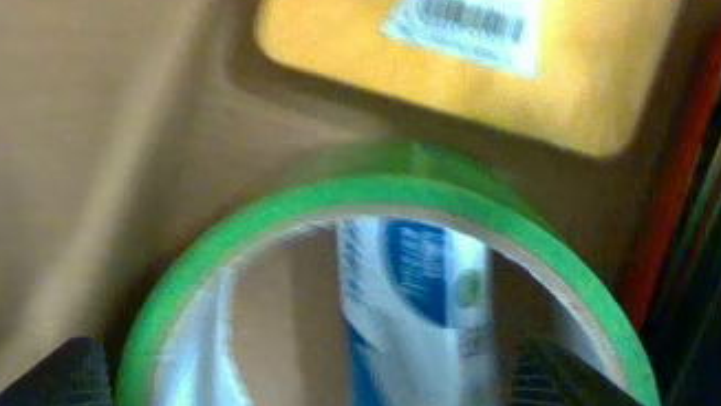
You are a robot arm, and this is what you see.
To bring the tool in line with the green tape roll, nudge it right.
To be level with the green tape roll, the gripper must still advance 0.027 meters.
